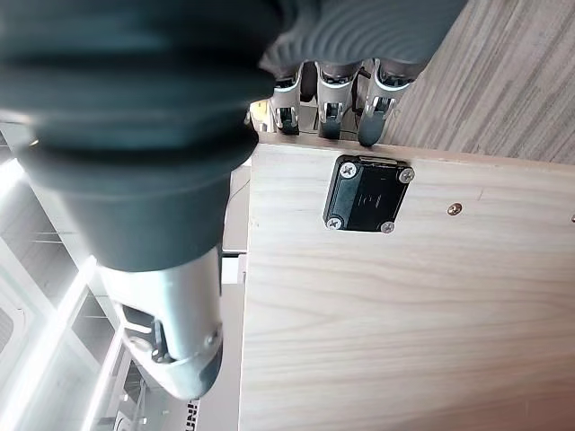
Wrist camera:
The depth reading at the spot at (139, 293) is 7.7 cm.
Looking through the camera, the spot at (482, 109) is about 94.9 cm away.
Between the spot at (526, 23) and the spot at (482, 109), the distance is 26.5 cm.
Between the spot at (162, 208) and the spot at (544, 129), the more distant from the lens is the spot at (544, 129).
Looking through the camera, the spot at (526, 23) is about 72.8 cm away.
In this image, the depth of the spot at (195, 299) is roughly 8.3 cm.
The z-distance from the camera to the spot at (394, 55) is 7.0 cm.
